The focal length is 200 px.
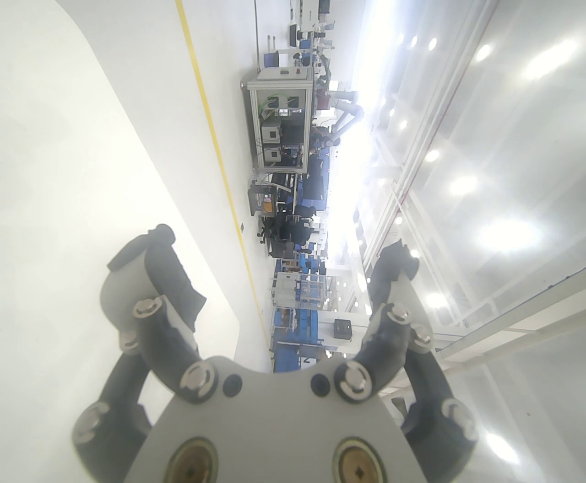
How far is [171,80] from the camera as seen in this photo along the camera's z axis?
4.478 feet

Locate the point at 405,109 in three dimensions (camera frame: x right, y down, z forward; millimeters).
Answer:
(3200, -3361, 5263)

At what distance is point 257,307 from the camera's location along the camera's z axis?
4.379m

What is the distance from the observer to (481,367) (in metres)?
4.386

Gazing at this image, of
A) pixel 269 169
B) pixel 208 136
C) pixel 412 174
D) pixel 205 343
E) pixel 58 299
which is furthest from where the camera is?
pixel 412 174

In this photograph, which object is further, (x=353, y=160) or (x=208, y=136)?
(x=353, y=160)

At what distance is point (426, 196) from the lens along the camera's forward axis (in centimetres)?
541.0

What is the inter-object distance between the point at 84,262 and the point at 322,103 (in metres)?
3.464

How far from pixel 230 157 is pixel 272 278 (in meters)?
4.162

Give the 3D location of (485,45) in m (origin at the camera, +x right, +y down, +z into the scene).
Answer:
(3.809, -3.617, 3.804)

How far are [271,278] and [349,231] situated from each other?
3.029 m

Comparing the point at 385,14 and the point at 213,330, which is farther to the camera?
the point at 385,14

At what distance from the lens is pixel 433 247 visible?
5.345m

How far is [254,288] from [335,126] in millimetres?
3224

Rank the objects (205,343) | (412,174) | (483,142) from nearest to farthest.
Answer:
(205,343), (483,142), (412,174)

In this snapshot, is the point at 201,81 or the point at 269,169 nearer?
the point at 201,81

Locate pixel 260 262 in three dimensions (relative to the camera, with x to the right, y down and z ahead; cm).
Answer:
(-45.5, 49.6, 439.9)

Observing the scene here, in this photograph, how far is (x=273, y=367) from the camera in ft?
20.618

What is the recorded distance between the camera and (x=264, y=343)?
17.970 ft

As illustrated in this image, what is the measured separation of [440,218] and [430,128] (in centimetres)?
216.9

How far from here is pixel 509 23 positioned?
3.451m

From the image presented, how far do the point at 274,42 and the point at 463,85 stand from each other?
13.036 feet

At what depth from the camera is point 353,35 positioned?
4.335 m
